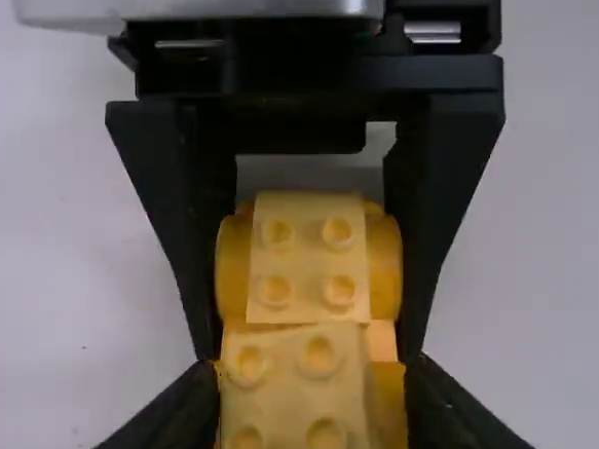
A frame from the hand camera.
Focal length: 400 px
Q1. Which is closer to the camera if you compare the yellow assembly at (298, 377) and the point at (37, 16)?
A1. The point at (37, 16) is closer.

Q2. camera to the point at (438, 61) distance pls
Report lengths in inches.
A2. About 3.7 inches from the camera.

Q3. Compared to the point at (163, 181), how much farther from the lens is the point at (519, 88) in inches?
A3. The point at (519, 88) is farther by 3.7 inches.

Q4. what is distance of the point at (138, 285) to the camera
Report lengths in inches.
A4. About 5.8 inches.

Q5. Where along the depth axis is the point at (524, 107), counting from the camera in inches?
A5. 7.5 inches, roughly.

Q6. Is the point at (469, 308) out past 2 inches from the camera?
A6. yes

